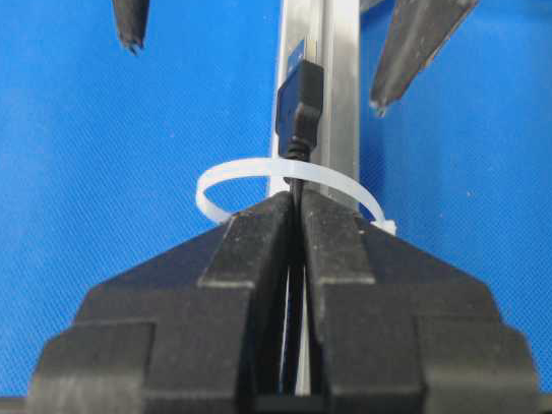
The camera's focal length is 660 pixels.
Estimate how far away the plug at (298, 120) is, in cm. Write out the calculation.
Real size: about 2.3 cm
Opposite edges: (296, 158), (302, 59)
Size in the image = sqrt((302 - 296)^2 + (158 - 59)^2) = 99 px
Depth = focal length * real size / size in the image = 660 * 2.3 / 99 = 15.3 cm
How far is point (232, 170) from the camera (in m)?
0.16
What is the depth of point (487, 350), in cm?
7.9
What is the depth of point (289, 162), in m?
0.15
